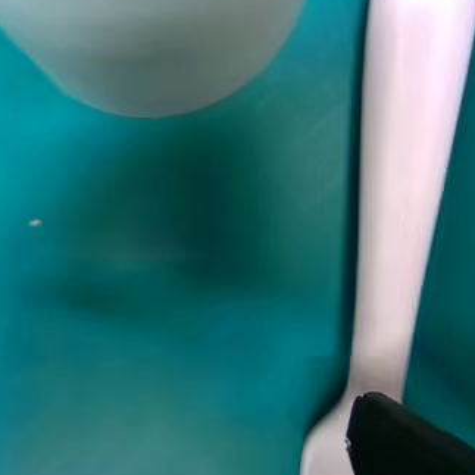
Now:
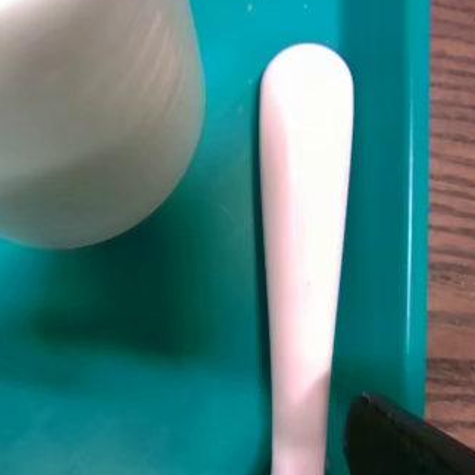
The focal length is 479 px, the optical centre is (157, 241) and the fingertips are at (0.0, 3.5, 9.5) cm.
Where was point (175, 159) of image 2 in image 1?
[278, 27]
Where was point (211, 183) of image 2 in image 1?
[316, 50]
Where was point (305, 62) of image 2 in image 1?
out of view
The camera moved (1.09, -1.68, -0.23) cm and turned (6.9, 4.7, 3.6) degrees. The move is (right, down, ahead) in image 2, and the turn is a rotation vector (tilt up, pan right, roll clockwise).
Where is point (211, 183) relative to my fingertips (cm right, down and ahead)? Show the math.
Match in image 1: (316, 50)
Lens distortion: small
Corrected for the turn = (316, 50) rotated by (-6.9, -4.7, -3.6) degrees = (258, 110)
Parallax in y = 110 - 183 = -73 px
Pixels from centre = 110 - 241 = -131 px
Depth = (focal length · move down - pixels from centre · move ahead) / parallax = (479 · (-1.68) - (-131) · (-0.23)) / (-73) = (-804.72 - 30.13) / (-73) = -834.85 / (-73) = 11.4 cm
Right of the camera = (x - centre x) · depth / focal length = (211 - 157) · 11.4 / 479 = 1.3 cm
Down from the camera = (y - centre y) · depth / focal length = (183 - 241) · 11.4 / 479 = -1.4 cm
Offset = (right, down, depth) - fingertips = (1.3, -1.4, 11.4) - (0.0, 3.5, 9.5) = (1.3, -4.9, 1.9) cm
If I closed now, would that point be between the fingertips? no
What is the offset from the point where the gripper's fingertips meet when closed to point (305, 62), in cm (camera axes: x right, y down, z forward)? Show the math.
Match in image 1: out of view, so can't triangulate
Estimated depth ≈ 11.2 cm
Right of the camera = (x - centre x) · depth / focal length = (305 - 157) · 11.2 / 479 = 3.5 cm
Down from the camera = (y - centre y) · depth / focal length = (62 - 241) · 11.2 / 479 = -4.2 cm
Offset = (right, down, depth) - fingertips = (3.5, -4.2, 11.2) - (0.0, 3.5, 9.5) = (3.5, -7.7, 1.7) cm
If I closed now, would that point be between the fingertips? no
